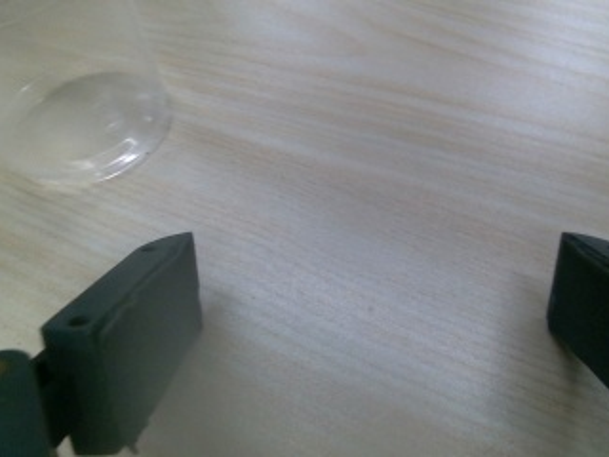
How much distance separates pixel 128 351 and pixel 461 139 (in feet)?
0.353

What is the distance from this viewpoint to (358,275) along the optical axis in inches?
4.24

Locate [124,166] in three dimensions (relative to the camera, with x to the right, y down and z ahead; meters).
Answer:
(-0.054, -0.019, 0.128)

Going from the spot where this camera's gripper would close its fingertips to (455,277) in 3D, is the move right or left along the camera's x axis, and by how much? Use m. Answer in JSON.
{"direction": "right", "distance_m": 0.022}

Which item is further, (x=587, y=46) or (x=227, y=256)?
(x=587, y=46)

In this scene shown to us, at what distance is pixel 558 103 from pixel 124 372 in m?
0.144

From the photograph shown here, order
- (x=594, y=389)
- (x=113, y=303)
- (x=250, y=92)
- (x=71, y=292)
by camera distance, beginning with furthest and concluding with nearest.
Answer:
(x=250, y=92) > (x=71, y=292) > (x=594, y=389) > (x=113, y=303)

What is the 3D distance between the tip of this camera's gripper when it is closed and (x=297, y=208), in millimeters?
25

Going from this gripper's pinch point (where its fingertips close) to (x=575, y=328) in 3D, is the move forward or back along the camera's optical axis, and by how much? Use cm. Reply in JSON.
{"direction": "back", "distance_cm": 3.3}

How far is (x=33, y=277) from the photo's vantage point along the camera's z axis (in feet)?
0.373

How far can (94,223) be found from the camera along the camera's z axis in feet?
0.394

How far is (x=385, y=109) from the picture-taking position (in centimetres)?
13.3

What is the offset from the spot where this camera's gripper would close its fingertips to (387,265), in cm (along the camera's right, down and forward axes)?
(0.4, 0.1, -0.3)

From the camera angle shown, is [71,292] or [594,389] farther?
[71,292]

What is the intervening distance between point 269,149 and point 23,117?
77 mm

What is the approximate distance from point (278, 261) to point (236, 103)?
0.059 m

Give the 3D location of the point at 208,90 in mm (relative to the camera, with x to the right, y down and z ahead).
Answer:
(-32, -47, 142)

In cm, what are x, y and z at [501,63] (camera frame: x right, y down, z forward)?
(7.0, -5.8, 14.0)

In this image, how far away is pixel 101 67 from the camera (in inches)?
5.67

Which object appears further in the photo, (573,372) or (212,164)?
(212,164)

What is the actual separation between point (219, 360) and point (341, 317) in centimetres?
3.1

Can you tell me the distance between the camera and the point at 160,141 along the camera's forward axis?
132 mm

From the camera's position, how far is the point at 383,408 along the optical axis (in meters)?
0.092

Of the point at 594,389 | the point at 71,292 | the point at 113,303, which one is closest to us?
the point at 113,303

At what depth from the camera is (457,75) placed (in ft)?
0.455

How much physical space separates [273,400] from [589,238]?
7.7cm

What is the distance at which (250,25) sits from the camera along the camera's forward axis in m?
0.156
